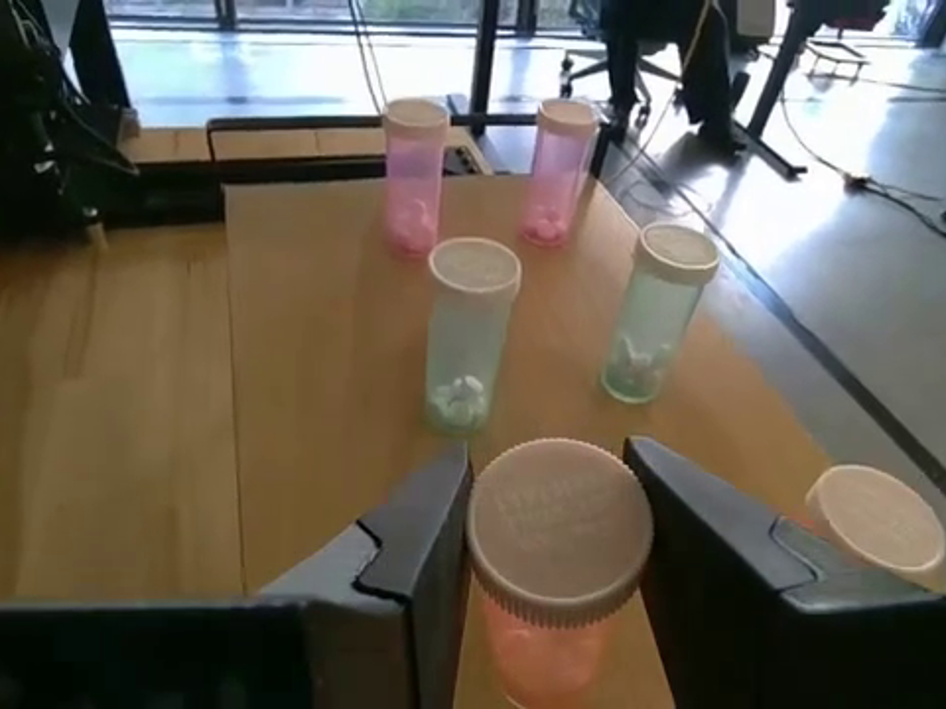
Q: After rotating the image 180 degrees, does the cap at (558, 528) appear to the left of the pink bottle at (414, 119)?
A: yes
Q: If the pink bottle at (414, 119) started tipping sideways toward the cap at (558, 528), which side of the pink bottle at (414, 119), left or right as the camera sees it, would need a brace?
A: right
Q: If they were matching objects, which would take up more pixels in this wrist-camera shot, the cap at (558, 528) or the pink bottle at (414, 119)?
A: the cap
